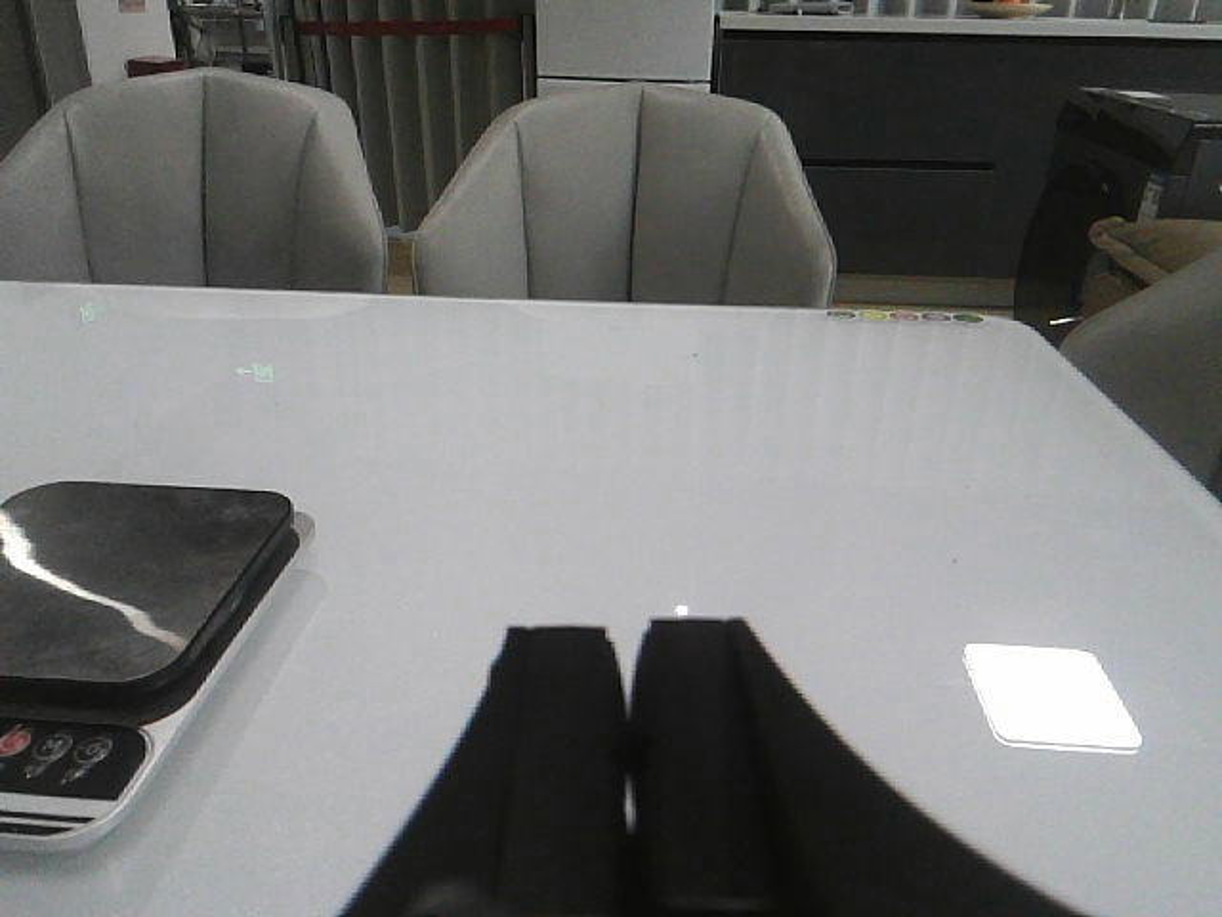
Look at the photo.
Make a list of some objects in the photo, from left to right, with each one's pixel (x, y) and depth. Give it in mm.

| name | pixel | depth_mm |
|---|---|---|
| black kitchen scale | [123, 606] | 374 |
| gray upholstered chair | [197, 176] | 1167 |
| gray upholstered chair | [629, 191] | 1149 |
| brown cushion | [1133, 258] | 1489 |
| gray upholstered chair | [1156, 352] | 724 |

